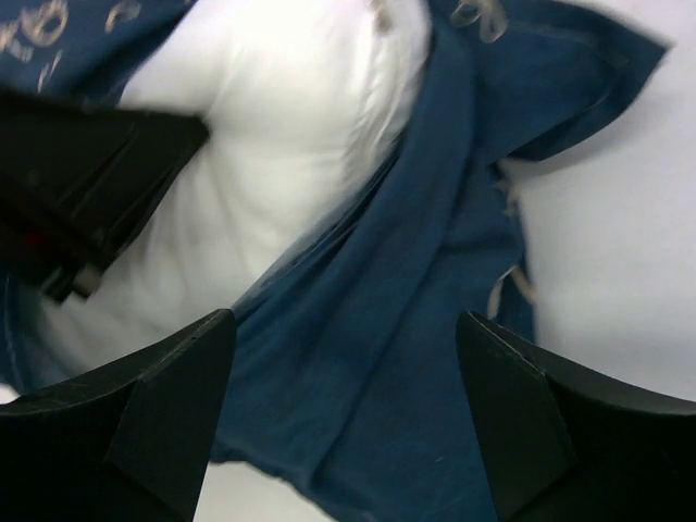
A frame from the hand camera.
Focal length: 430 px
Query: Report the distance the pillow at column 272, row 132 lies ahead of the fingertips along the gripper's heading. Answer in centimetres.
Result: 8.7 cm
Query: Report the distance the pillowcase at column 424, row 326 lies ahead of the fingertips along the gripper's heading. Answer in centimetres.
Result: 4.0 cm
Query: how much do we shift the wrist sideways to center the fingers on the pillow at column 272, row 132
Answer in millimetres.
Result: 30 mm left
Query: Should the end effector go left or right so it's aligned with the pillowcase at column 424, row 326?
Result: right
